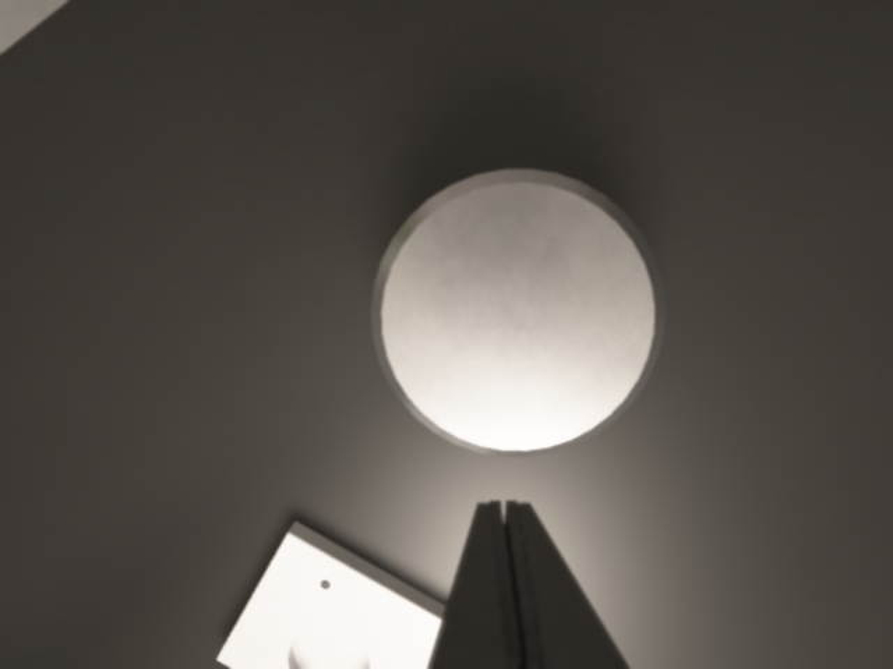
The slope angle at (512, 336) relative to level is 0°.
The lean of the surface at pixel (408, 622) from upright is 90°.
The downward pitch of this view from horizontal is 78°.
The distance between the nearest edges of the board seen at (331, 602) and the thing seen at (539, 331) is 7 cm.
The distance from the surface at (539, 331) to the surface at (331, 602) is 14 cm.
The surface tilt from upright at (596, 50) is 90°.
